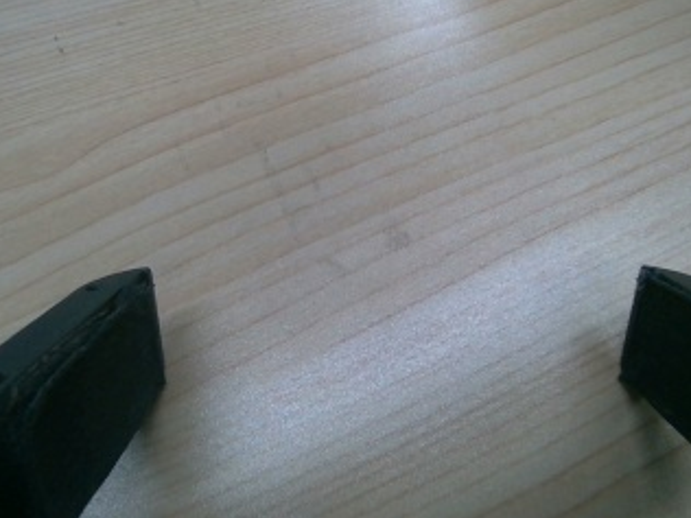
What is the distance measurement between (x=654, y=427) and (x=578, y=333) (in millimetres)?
22

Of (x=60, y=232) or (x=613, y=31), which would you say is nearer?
(x=60, y=232)

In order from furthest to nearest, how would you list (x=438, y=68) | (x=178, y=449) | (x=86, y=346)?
(x=438, y=68) → (x=178, y=449) → (x=86, y=346)

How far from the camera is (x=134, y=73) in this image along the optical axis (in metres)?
0.135

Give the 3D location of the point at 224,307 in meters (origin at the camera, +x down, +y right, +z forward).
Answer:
(0.011, -0.027, 0.104)

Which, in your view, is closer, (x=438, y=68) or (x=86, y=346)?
(x=86, y=346)

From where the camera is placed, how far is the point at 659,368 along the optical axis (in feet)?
0.255

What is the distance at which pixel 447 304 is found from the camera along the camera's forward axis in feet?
0.340

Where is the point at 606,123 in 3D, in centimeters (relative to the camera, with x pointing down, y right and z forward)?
(-3.6, 6.9, 12.6)

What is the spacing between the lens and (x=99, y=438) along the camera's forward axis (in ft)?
0.226

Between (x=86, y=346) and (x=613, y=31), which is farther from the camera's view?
(x=613, y=31)

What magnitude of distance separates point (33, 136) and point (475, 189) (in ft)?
0.382

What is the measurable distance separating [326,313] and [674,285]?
2.48 inches

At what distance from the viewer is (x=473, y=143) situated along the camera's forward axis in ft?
0.405

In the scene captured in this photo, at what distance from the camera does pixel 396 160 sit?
0.397ft

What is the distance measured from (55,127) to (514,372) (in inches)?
5.13

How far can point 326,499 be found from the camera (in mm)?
87

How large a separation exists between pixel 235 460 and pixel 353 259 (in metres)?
0.048

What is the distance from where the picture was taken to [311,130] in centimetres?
12.5

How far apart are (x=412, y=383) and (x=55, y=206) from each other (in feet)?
0.311

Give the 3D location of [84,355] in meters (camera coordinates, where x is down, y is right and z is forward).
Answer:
(0.013, -0.036, 0.064)

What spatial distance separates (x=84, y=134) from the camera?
0.125 m

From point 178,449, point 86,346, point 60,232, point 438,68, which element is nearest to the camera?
point 86,346
